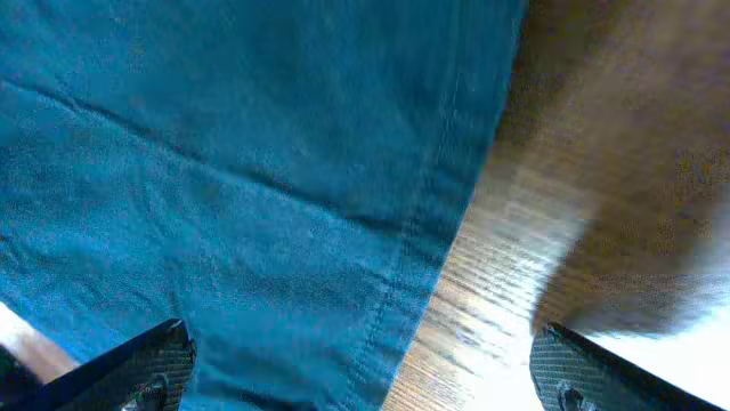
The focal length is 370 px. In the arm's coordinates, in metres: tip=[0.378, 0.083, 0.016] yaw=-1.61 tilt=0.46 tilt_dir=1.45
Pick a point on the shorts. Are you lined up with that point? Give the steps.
Shorts: pixel (252, 194)
Where the gripper would land: (398, 287)
Gap right in the picture ≈ -0.054 m
Gap up in the picture ≈ 0.022 m
Picture right, in the arm's axes = (cos(yaw), sin(yaw)) = (cos(-1.61), sin(-1.61)) = (-0.039, -0.999)
Picture up, in the arm's axes = (-sin(yaw), cos(yaw)) = (0.999, -0.039)
Move = gap right × picture right + gap up × picture up = -0.054 × (-0.039, -0.999) + 0.022 × (0.999, -0.039) = (0.024, 0.053) m
Goal = tip + move = (0.378, 0.083) + (0.024, 0.053) = (0.402, 0.136) m
Distance to move = √(0.024² + 0.053²) = 0.058 m
Lined up (within 0.02 m)? 0.058 ≥ 0.02, so no
